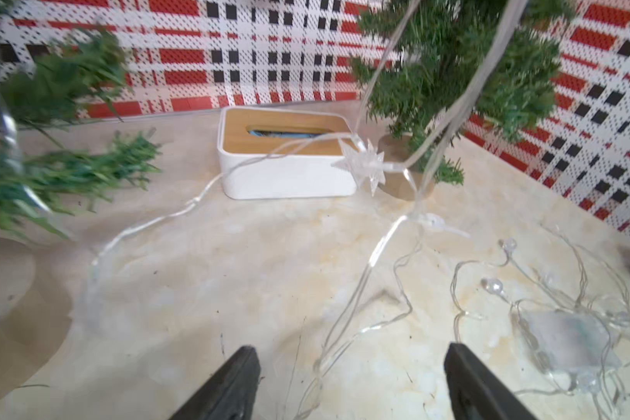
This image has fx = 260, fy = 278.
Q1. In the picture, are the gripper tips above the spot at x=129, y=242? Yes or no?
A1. No.

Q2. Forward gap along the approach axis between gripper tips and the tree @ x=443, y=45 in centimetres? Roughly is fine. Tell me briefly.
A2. Close to 28cm.

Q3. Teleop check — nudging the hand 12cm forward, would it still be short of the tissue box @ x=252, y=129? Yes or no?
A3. Yes.

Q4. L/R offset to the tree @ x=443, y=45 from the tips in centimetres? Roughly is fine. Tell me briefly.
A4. About 11cm to the right, I think.

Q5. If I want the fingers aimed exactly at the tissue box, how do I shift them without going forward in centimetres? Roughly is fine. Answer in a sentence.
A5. Correction is 13cm to the left and 2cm up.

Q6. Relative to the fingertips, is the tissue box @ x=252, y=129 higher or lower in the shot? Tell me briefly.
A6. The tissue box @ x=252, y=129 is higher in the shot.

